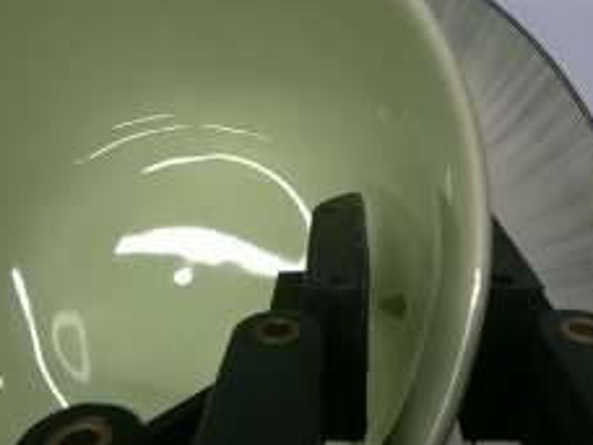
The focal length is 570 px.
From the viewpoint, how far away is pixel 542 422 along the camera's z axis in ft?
0.205

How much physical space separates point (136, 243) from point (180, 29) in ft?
0.156

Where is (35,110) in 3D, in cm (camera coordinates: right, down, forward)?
(-4.8, -2.1, 11.0)

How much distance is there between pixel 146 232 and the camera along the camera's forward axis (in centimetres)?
12.6

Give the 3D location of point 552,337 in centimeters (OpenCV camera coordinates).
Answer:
(2.9, 1.3, 6.3)

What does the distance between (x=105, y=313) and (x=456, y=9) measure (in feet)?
0.330

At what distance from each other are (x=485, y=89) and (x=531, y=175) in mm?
22

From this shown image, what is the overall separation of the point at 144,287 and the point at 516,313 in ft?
0.266

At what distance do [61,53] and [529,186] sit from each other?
9.5 centimetres

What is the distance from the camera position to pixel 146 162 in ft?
0.416

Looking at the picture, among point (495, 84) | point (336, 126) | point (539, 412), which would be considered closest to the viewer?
point (539, 412)

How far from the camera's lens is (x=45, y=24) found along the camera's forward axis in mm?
100

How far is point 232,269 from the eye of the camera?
12.1 cm

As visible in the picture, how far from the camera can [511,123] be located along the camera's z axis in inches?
4.64

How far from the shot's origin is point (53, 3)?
0.097 meters

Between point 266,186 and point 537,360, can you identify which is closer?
point 537,360

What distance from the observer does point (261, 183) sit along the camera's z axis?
0.403 feet

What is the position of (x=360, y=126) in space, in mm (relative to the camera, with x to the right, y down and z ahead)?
(11, -16, 93)

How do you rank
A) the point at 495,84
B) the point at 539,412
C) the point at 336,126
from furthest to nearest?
the point at 495,84, the point at 336,126, the point at 539,412

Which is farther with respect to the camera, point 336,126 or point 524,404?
point 336,126

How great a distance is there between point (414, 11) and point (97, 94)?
0.235ft

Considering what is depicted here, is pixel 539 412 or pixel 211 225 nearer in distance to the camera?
pixel 539 412

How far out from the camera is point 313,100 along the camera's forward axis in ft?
0.330
